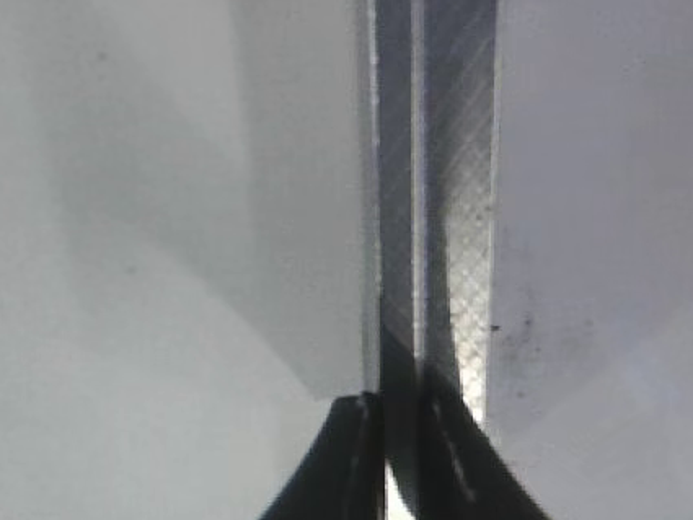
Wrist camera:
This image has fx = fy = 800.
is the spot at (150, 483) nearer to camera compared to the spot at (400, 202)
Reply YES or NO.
NO
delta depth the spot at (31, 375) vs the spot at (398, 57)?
Estimated 2.9 cm.
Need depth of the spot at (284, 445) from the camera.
Roughly 13.6 cm from the viewpoint.
